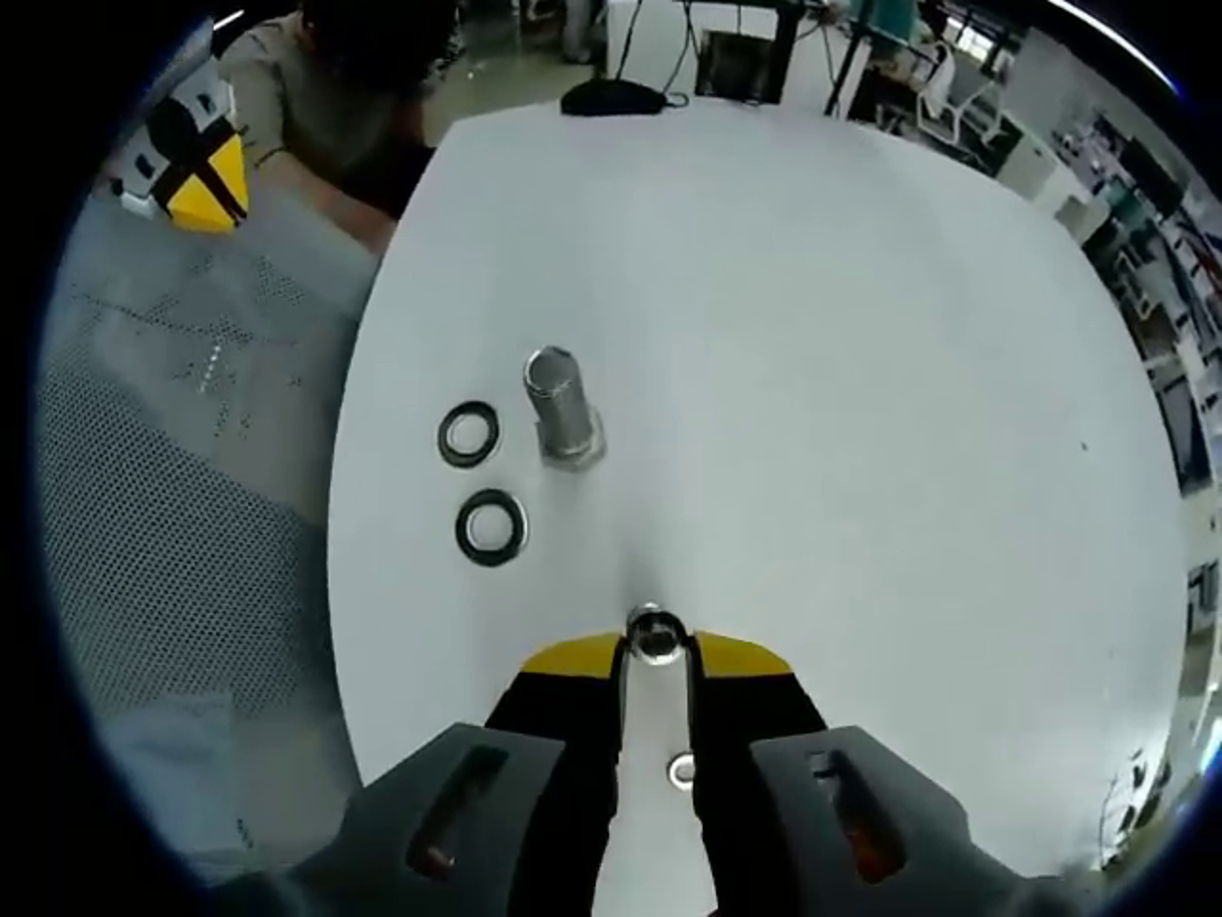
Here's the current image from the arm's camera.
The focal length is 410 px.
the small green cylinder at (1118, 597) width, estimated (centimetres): not in the image
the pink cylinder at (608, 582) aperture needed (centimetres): can't see any pink cylinder
